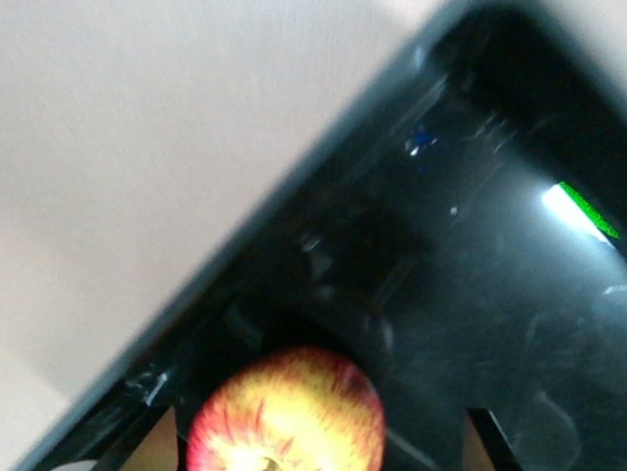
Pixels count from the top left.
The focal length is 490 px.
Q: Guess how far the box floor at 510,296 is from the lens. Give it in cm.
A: 20.4 centimetres
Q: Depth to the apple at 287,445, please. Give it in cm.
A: 16.9 centimetres
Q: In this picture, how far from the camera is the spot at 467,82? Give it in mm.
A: 189 millimetres
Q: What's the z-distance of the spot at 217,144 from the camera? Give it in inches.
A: 8.6 inches
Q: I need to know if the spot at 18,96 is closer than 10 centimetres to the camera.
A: no
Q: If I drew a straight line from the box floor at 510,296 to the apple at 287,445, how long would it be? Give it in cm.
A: 11.1 centimetres
